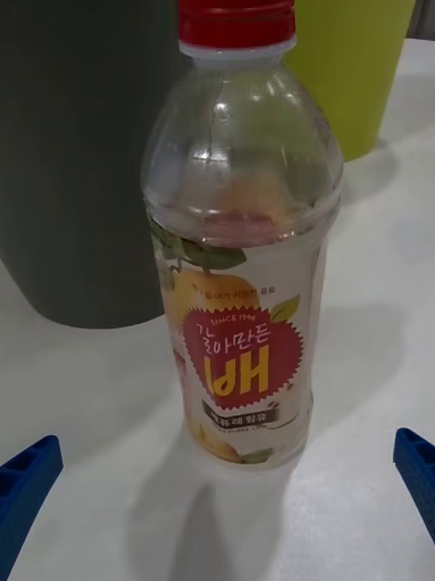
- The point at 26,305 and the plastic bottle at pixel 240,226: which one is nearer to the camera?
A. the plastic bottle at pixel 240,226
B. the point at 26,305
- A
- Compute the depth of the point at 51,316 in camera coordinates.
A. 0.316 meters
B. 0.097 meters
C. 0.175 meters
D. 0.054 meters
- A
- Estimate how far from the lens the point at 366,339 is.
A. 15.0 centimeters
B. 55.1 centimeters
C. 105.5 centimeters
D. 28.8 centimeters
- D
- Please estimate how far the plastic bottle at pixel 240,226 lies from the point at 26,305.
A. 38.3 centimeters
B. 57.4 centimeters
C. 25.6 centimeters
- C
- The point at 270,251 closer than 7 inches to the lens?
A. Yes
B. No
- A
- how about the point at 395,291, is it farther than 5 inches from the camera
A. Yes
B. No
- A
